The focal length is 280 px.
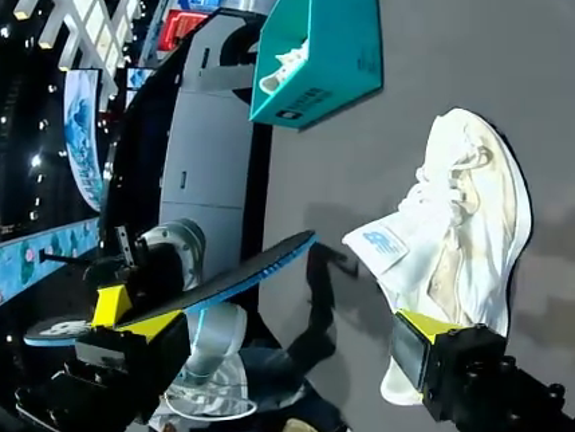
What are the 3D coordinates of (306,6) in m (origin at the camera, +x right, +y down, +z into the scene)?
(0.045, -0.517, 0.562)

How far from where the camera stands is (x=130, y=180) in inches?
91.94

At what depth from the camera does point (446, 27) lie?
275 millimetres

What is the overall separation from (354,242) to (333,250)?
360mm

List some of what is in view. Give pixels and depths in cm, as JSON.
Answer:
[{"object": "shoe", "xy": [459, 228], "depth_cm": 19.5}]

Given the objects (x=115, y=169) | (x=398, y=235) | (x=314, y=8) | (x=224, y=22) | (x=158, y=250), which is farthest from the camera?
(x=224, y=22)

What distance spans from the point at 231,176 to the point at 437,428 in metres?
2.513

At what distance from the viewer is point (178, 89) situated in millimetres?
2379

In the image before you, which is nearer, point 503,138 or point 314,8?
point 503,138

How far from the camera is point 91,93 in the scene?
16.077 ft

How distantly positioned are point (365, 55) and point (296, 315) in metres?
0.601

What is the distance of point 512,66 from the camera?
197 mm

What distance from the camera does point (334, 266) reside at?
54.4 cm

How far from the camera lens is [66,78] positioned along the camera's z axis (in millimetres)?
4596

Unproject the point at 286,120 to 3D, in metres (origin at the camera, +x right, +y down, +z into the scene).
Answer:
(-0.004, -0.235, 0.670)

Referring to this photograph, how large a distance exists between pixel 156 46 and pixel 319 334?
7.472 m

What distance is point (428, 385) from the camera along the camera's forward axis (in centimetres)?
7.3

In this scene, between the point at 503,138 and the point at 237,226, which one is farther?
the point at 237,226
